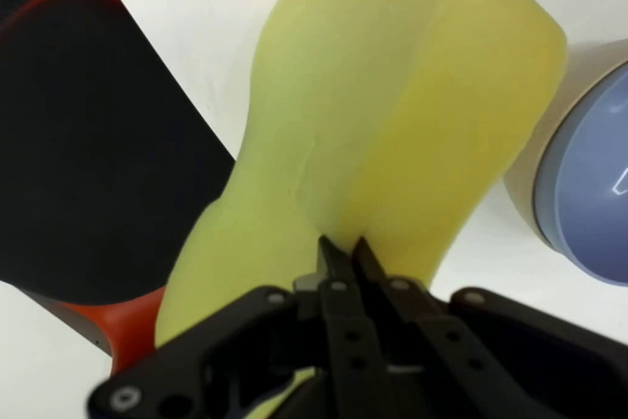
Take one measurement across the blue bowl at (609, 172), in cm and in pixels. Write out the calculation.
Real size: about 12.3 cm
Opposite edges: (594, 86), (594, 276)
Size in pixels = 276 - 86 = 190 px
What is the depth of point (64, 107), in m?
0.566
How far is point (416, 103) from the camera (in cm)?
14.4
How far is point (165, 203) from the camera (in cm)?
66.1
